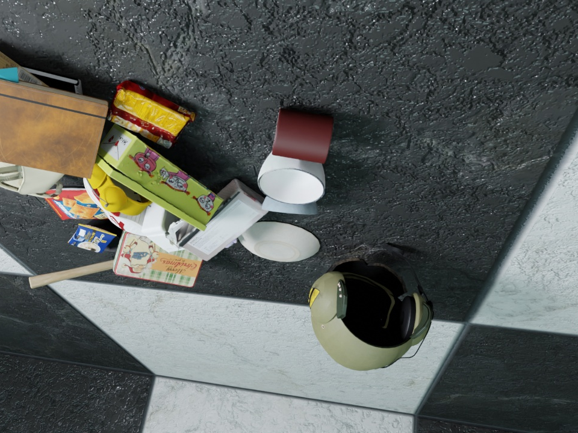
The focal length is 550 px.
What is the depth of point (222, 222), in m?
1.08
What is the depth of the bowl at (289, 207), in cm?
104.0
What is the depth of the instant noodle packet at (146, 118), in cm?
91.0
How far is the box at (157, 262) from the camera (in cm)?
131.5
